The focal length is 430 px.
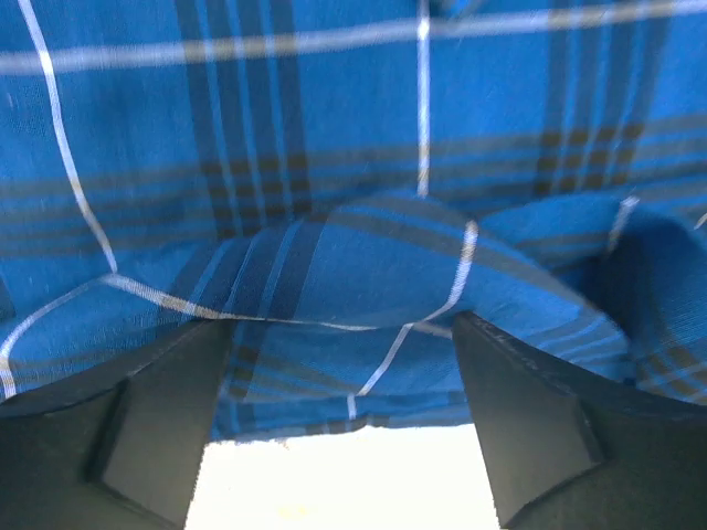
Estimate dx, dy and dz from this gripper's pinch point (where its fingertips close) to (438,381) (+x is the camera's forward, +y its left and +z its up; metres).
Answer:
(0.022, -0.038, -0.026)

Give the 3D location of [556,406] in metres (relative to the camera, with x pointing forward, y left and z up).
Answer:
(0.080, -0.039, -0.026)

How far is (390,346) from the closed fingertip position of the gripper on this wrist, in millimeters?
24

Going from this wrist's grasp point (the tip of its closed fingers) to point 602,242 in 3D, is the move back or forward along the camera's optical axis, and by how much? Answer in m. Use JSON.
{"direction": "forward", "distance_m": 0.026}

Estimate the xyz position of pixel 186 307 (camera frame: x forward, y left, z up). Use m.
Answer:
(0.139, 0.051, -0.012)

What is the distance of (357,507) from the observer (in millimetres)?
243

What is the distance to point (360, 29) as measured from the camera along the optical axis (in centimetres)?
14.3

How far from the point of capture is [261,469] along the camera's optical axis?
227 millimetres

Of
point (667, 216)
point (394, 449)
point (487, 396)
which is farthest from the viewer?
point (394, 449)

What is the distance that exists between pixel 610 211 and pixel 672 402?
0.379ft

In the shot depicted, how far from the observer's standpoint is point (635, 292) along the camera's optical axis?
168mm

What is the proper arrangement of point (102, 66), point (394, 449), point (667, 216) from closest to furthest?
point (102, 66), point (667, 216), point (394, 449)

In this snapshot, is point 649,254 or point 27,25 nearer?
point 27,25

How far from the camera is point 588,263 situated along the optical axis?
182mm

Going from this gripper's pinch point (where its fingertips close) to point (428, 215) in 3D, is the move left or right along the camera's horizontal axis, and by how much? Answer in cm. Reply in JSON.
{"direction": "right", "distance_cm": 2.9}

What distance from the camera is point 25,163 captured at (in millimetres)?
143

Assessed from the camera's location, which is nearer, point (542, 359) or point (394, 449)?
point (542, 359)

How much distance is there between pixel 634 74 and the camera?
150mm

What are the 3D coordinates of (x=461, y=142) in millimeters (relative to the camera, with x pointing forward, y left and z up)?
(158, -43, 46)

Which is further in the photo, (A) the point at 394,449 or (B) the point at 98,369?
(A) the point at 394,449

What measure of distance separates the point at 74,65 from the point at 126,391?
0.115 m

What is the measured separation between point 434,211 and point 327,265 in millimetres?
42

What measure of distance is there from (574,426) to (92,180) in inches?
6.29

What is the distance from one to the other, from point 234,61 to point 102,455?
125 millimetres

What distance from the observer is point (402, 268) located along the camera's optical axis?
0.448ft

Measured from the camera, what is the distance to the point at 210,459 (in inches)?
8.74

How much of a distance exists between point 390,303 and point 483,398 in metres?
0.039
